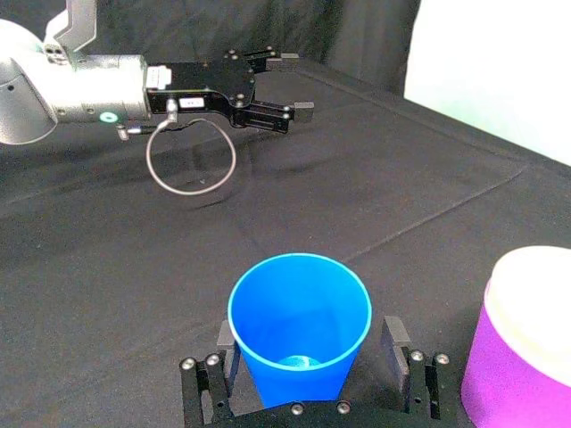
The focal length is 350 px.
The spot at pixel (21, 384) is 0 mm above the work surface.
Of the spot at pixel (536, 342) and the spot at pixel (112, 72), the spot at pixel (112, 72) is higher.
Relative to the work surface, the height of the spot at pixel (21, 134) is 86 mm.
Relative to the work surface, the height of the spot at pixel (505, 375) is 64 mm.
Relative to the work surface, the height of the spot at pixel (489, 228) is 0 mm.
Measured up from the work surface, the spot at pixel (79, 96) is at 114 mm.
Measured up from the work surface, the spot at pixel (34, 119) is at 98 mm.
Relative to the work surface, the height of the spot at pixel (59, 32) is 163 mm.
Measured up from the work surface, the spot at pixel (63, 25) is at 167 mm.
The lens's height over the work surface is 210 mm.
